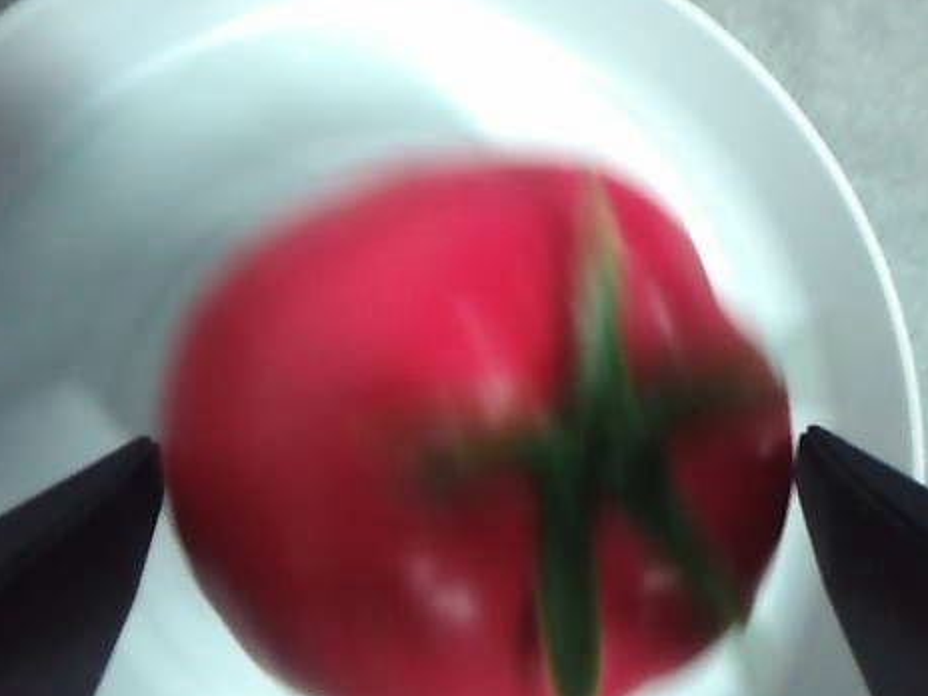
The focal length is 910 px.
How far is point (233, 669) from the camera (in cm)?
15.1
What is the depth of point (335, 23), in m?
0.167
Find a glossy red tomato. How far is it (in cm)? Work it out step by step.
Location: (391, 339)
Edge pixels: (165, 441), (789, 441)
Size in pixels = 789 − 165 = 624 px
Physical size ≈ 8.0 cm
Distance = focal length × physical size / size in pixels = 910 × 8.0 / 624 = 11.7 cm
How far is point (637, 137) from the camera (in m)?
0.182
